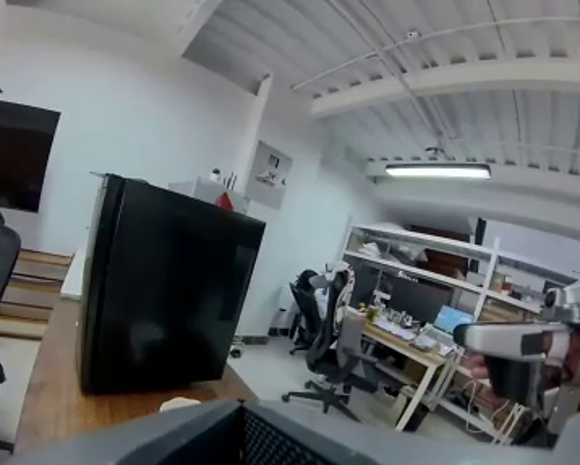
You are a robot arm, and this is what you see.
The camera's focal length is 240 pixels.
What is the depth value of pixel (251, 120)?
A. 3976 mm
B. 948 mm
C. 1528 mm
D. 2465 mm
D.

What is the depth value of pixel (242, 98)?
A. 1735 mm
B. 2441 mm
B.

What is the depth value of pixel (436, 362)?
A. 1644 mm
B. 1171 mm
A.

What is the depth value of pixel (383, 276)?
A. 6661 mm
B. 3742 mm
B.

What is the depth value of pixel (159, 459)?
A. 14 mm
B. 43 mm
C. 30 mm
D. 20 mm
B.

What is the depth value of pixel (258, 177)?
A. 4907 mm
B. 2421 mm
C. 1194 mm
B.

